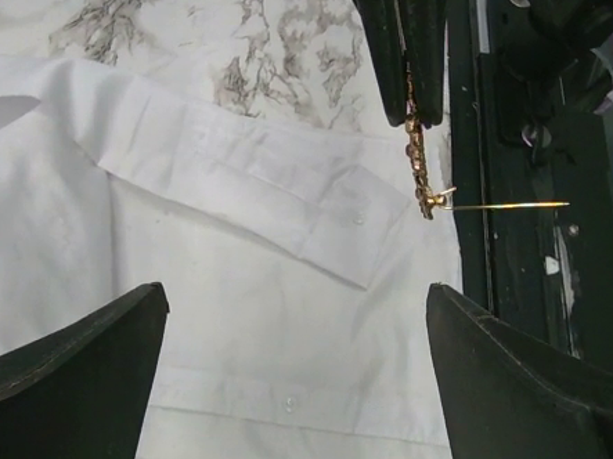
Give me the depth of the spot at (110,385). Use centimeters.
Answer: 11.2
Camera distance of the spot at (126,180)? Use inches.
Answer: 16.7
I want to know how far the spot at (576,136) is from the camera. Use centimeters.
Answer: 52.7
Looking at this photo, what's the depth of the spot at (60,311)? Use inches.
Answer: 12.8
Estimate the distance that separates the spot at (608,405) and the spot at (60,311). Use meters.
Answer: 0.319
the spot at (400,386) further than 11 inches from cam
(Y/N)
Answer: Y
